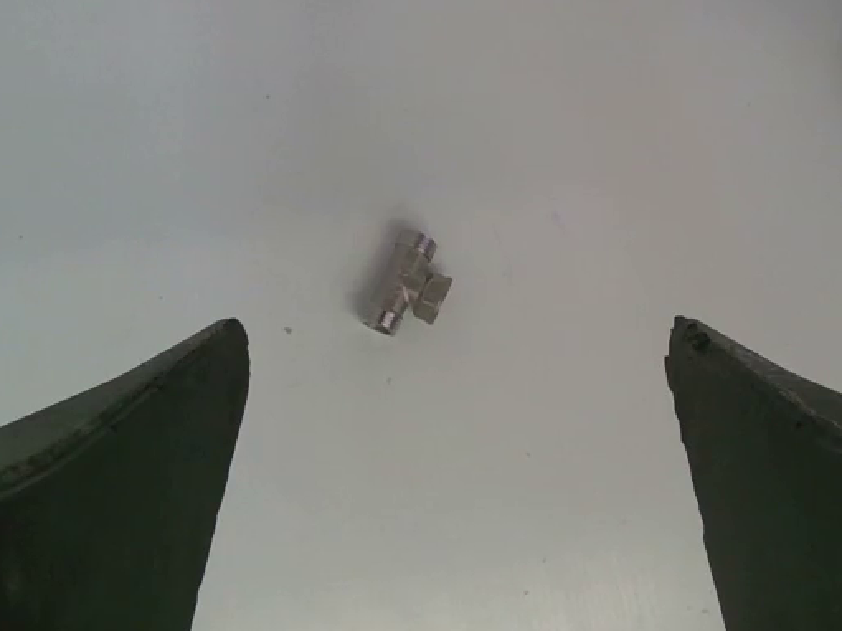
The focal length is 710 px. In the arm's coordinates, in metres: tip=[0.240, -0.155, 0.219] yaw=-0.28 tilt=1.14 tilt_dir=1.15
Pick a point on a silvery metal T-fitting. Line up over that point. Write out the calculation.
Silvery metal T-fitting: at (415, 288)
Spot straight below the gripper: (338, 390)
Offset right in the picture ≈ 0.033 m
Offset up in the picture ≈ 0.048 m
Picture right, in the arm's axes = (cos(yaw), sin(yaw)) = (cos(-0.28), sin(-0.28)) = (0.961, -0.276)
Picture up, in the arm's axes = (-sin(yaw), cos(yaw)) = (0.276, 0.961)
Move = offset right · picture right + offset up · picture up = 0.033 · (0.961, -0.276) + 0.048 · (0.276, 0.961) = (0.045, 0.037) m
Goal = tip + move = (0.240, -0.155) + (0.045, 0.037) = (0.285, -0.118) m
Length of the move = √(0.045² + 0.037²) = 0.058 m
Already lined up (within 0.02 m)? 0.058 ≥ 0.02, so no
